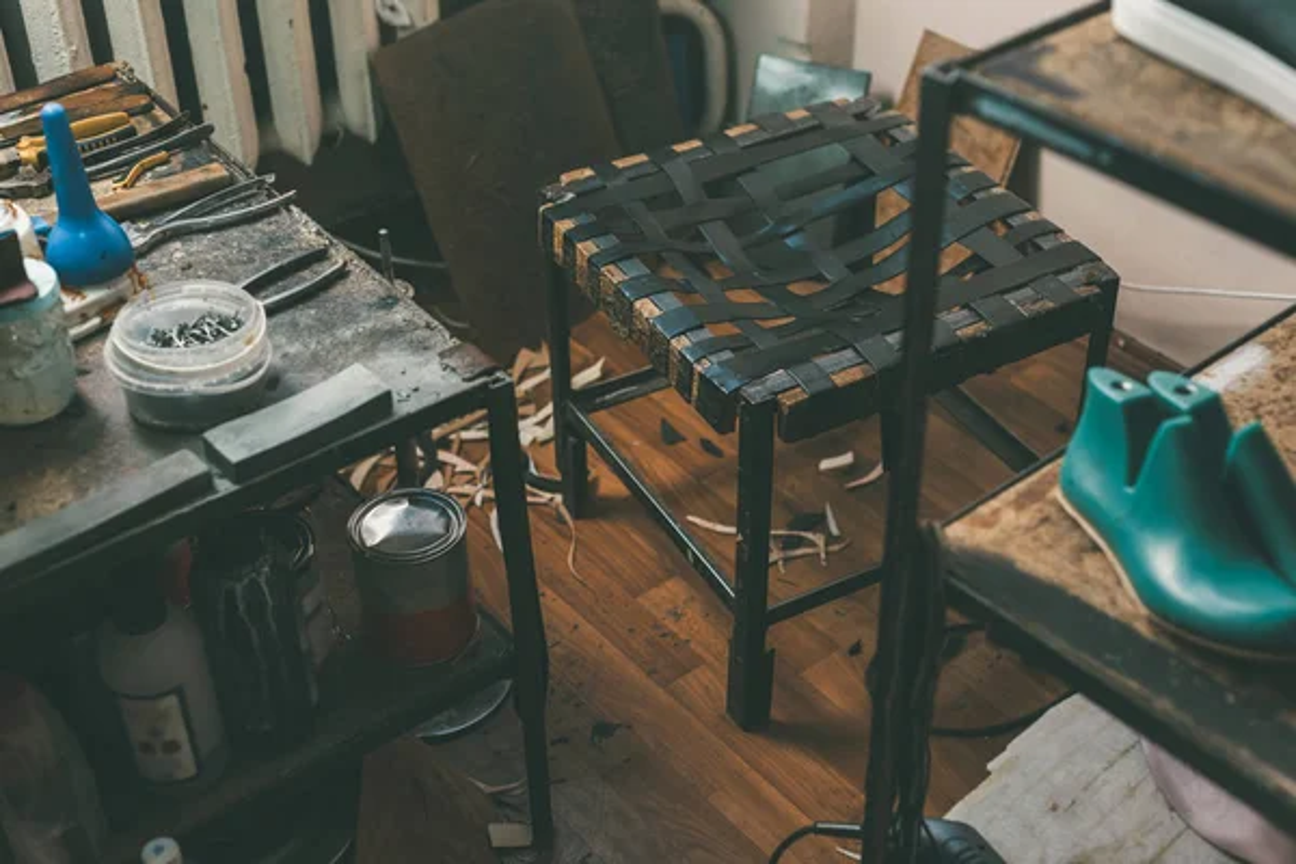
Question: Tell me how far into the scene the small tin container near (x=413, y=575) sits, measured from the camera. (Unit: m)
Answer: 1.72m

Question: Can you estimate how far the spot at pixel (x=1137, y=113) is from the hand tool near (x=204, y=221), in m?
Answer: 0.85m

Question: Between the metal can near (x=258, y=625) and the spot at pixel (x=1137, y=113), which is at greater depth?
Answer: The metal can near (x=258, y=625)

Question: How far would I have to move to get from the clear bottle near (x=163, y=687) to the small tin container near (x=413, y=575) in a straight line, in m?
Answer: 0.21m

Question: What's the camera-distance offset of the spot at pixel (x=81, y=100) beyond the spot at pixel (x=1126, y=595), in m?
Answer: 0.53m

